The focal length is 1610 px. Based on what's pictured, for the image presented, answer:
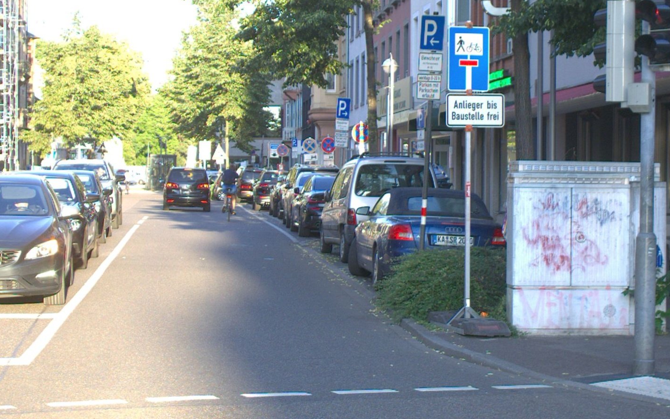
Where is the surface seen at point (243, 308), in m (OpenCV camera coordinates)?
(-0.99, 1.06, 17.39)

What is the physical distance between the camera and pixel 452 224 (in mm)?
20344

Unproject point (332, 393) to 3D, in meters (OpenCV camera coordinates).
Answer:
(-0.02, 1.25, 10.97)

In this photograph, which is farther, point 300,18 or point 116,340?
point 300,18

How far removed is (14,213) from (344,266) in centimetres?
831

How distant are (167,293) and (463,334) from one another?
16.5 feet

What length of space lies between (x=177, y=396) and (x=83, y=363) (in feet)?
5.93

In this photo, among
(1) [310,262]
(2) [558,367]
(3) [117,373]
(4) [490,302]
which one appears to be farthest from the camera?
(1) [310,262]

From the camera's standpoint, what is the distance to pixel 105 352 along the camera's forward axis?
13068 millimetres

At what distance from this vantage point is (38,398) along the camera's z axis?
1041 cm

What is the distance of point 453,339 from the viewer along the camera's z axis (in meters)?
14.7

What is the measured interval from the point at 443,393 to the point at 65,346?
12.0ft

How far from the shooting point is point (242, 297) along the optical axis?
1863 centimetres

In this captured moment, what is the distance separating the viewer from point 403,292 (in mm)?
18146

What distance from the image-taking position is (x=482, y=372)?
41.1 feet

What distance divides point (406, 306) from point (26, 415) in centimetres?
841

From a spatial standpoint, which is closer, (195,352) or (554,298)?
(195,352)

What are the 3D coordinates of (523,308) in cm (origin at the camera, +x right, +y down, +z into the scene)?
(182, 95, 1560)

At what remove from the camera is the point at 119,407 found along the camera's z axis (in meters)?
10.0

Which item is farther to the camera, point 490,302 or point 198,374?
point 490,302

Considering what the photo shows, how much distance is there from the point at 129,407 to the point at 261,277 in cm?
1178

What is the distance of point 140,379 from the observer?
1150cm

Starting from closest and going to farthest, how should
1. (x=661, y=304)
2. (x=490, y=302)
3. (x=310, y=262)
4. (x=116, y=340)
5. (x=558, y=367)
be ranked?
(x=558, y=367), (x=116, y=340), (x=661, y=304), (x=490, y=302), (x=310, y=262)
